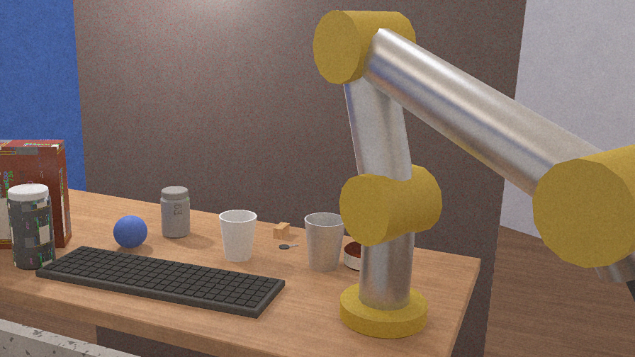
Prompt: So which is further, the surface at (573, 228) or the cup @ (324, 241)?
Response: The cup @ (324, 241)

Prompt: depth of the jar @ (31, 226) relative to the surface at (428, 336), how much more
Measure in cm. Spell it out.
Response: Fifteen centimetres

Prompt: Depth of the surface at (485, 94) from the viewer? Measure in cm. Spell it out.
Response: Seventy-six centimetres

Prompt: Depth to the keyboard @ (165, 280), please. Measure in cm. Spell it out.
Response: One hundred ten centimetres

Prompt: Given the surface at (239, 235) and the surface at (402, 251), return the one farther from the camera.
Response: The surface at (239, 235)

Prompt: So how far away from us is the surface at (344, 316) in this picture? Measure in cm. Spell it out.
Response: One hundred centimetres

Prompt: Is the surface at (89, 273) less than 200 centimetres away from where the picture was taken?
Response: Yes

